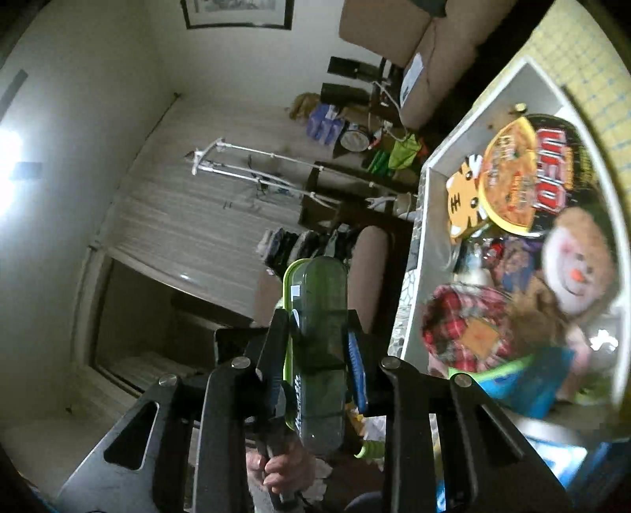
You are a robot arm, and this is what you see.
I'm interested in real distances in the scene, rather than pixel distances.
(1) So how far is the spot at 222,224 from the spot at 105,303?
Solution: 1.54 metres.
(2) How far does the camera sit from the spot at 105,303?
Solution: 1.76 metres.
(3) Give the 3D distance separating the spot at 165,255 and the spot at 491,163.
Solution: 2.10 metres.
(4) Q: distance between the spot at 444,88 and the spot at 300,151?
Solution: 1.47 metres.
